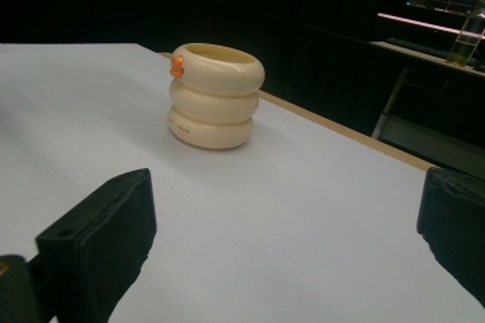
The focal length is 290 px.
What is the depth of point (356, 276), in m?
0.22
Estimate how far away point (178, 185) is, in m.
0.27
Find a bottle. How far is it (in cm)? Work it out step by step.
Position in the image: (477, 23)
Opposite edges: (462, 26), (481, 37)
Size in pixels = √((481 - 462)² + (37 - 26)²) = 22 px
Physical size ≈ 7.5 cm
Distance = focal length · physical size / size in pixels = 290 · 7.5 / 22 = 98.9 cm
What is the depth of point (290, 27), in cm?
125.9
